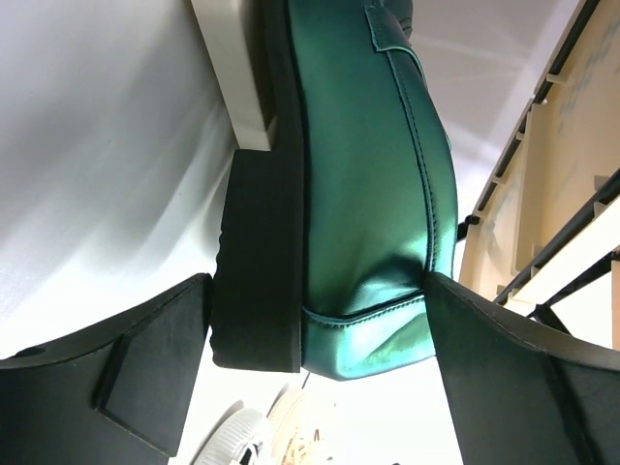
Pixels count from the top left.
Question: Which of the sneaker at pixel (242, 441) or the dark green shoe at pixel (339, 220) could the wrist camera touch with a longer straight move?
Answer: the sneaker

Question: If the dark green shoe should be pushed away from the sneaker, do the fingers go on its left or right side in the camera image?
Answer: left

Question: Sorting objects by depth in ascending order, with depth measured from the camera, which comes last, the sneaker or the dark green shoe?
Answer: the sneaker

Question: Quick one: tapping the sneaker to move it nearer the dark green shoe. right or left side, as seen in the image?
Answer: left

Question: In a Cartesian frame with y pointing up over the image, would subtracting the y of the sneaker from the y of the dark green shoe give a negative or positive number?
Answer: positive

Question: In pixel coordinates with the origin at the top-left and y increasing downward, which has the larger y value: the sneaker or the dark green shoe?
Answer: the sneaker

